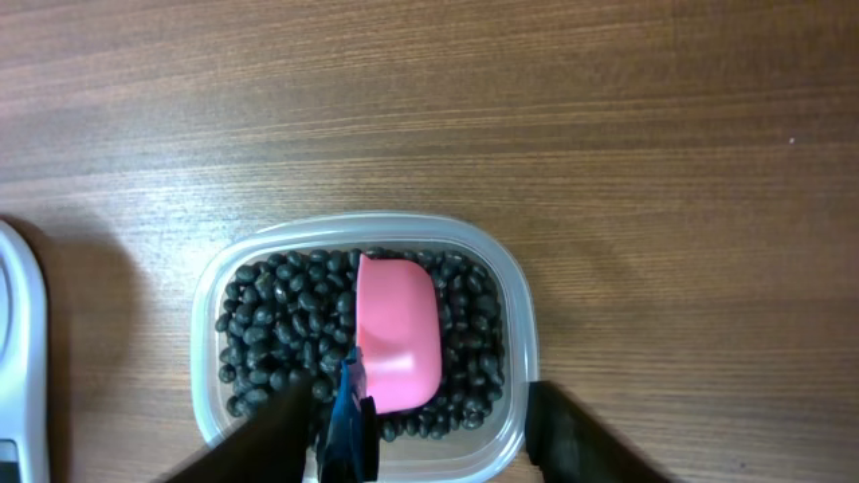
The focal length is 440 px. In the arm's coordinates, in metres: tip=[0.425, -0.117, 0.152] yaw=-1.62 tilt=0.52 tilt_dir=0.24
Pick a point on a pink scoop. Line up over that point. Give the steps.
Pink scoop: pixel (397, 310)
Where the gripper would land: (465, 328)
Offset right in the image ≈ -0.027 m
Offset up in the image ≈ 0.012 m
Image right, in the arm's axes = (cos(yaw), sin(yaw)) = (cos(-1.62), sin(-1.62)) = (-0.049, -0.999)
Image up, in the arm's axes = (-sin(yaw), cos(yaw)) = (0.999, -0.049)
Move = offset right × image right + offset up × image up = -0.027 × (-0.049, -0.999) + 0.012 × (0.999, -0.049) = (0.013, 0.026) m
New position = tip + move = (0.425, -0.117) + (0.013, 0.026) = (0.438, -0.091) m
Length of the move = √(0.013² + 0.026²) = 0.029 m
Lined up before the move (within 0.02 m)? 0.029 ≥ 0.02, so no
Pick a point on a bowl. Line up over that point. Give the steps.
Bowl: pixel (461, 458)
Where the gripper would land: (465, 328)
Offset right in the image ≈ 0.001 m
Offset up in the image ≈ -0.052 m
Image right, in the arm's axes = (cos(yaw), sin(yaw)) = (cos(-1.62), sin(-1.62)) = (-0.049, -0.999)
Image up, in the arm's axes = (-sin(yaw), cos(yaw)) = (0.999, -0.049)
Move = offset right × image right + offset up × image up = 0.001 × (-0.049, -0.999) + (-0.052) × (0.999, -0.049) = (-0.052, 0.002) m
New position = tip + move = (0.425, -0.117) + (-0.052, 0.002) = (0.373, -0.115) m
Length of the move = √((-0.052)² + 0.002²) = 0.052 m
Lined up before the move (within 0.02 m)? 0.052 ≥ 0.02, so no
